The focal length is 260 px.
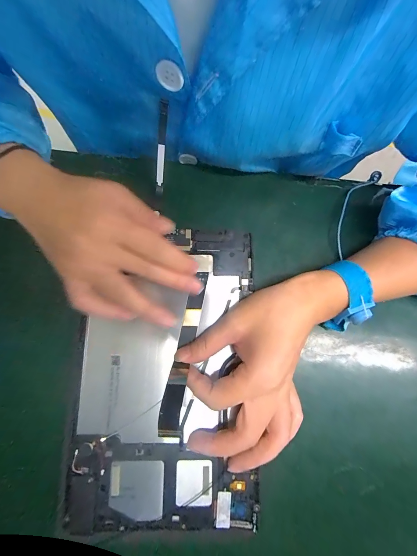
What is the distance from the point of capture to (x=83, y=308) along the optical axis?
0.191 m

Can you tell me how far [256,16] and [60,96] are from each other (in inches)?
6.87

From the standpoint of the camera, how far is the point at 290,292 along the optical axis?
0.209 meters

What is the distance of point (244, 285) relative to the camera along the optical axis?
0.239 meters

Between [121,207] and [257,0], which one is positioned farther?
[121,207]

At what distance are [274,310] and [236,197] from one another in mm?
141

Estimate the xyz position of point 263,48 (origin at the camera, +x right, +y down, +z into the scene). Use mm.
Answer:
(33, -138, 157)

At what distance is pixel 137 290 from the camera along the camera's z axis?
20.1 centimetres

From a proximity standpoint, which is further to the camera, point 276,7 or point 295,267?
point 295,267

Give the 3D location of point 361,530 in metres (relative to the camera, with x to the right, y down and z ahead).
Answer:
(0.309, 0.507, 0.529)

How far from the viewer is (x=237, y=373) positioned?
0.187 metres

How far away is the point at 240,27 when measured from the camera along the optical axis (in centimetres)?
14.7

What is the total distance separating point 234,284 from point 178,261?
6.1cm

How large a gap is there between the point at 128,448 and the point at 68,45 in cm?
30.8

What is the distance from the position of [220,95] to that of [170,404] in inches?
8.58

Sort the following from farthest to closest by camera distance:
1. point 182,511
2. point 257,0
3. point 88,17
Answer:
point 182,511
point 88,17
point 257,0

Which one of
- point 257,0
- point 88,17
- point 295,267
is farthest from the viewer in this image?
point 295,267

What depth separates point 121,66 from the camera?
19.9cm

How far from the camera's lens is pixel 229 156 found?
25.1 centimetres

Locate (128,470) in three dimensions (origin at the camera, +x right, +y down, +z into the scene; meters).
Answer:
(-0.064, 0.153, 0.209)

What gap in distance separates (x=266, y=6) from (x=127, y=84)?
122 millimetres

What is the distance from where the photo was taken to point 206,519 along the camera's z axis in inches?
7.97

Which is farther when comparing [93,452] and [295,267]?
[295,267]
